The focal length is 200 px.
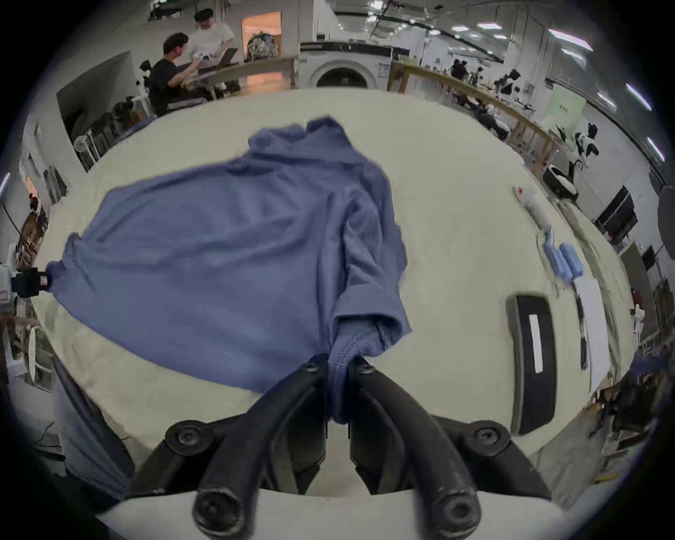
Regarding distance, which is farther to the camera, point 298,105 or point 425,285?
point 298,105

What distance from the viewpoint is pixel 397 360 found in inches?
5.85

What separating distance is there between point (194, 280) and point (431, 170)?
367mm

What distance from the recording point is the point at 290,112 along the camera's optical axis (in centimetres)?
41.0

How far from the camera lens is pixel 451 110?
0.643 metres

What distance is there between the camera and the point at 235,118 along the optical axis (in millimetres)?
409

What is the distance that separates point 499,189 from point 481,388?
1.193ft

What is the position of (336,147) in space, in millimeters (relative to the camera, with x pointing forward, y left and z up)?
(252, 2, 176)

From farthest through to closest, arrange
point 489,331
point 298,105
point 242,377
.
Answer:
1. point 298,105
2. point 489,331
3. point 242,377

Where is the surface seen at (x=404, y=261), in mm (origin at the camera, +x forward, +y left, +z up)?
(187, -65, 8)

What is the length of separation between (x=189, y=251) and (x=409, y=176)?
1.009 feet

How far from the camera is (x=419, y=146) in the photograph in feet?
1.093

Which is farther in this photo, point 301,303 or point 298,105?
point 298,105

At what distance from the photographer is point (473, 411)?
12.1cm

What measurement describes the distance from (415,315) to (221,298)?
0.172 m

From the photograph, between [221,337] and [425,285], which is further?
[425,285]

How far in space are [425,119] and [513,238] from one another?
46.9 cm

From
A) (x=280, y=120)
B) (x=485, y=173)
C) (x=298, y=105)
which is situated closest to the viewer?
(x=485, y=173)

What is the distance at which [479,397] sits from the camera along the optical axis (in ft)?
0.417

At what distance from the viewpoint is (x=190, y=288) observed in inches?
6.16

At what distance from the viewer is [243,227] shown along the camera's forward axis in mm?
185

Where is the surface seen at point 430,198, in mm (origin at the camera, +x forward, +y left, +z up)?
(248, -129, 100)
